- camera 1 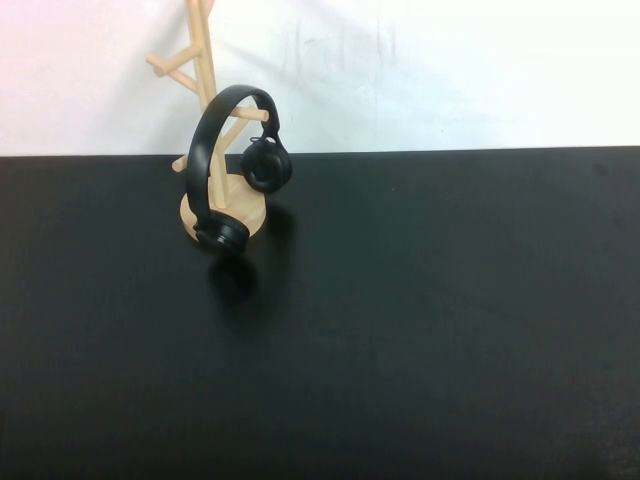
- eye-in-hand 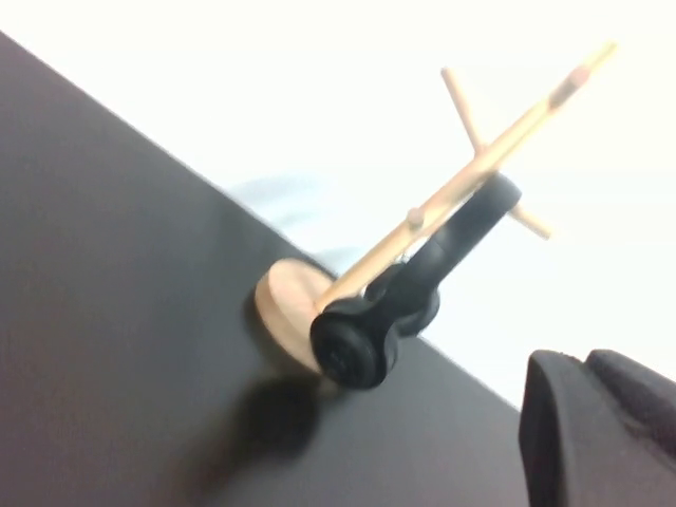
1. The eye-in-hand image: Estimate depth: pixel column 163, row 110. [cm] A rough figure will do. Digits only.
58
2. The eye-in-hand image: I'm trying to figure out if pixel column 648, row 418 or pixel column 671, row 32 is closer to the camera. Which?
pixel column 648, row 418
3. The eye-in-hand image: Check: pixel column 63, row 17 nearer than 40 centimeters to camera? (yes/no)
no
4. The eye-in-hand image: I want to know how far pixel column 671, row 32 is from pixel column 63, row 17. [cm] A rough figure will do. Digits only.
51
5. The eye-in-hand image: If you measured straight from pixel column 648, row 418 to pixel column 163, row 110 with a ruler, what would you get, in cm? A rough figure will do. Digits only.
55
